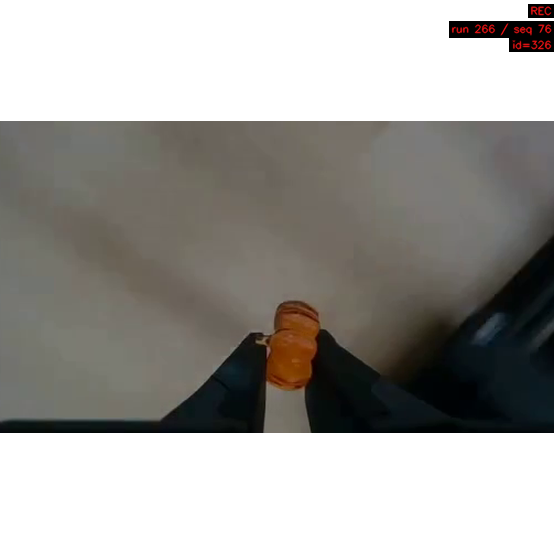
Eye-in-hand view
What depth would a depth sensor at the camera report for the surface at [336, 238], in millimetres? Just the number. 175
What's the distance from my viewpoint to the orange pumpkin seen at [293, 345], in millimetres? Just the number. 91
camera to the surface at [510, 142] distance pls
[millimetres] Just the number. 180
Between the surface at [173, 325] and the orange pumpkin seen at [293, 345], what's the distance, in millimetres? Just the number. 96
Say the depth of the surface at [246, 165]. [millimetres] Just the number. 154
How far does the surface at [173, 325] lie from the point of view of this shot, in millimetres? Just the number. 170
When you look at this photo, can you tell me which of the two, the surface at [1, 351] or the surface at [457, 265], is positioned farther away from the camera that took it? surface at [457, 265]
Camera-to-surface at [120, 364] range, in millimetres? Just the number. 169
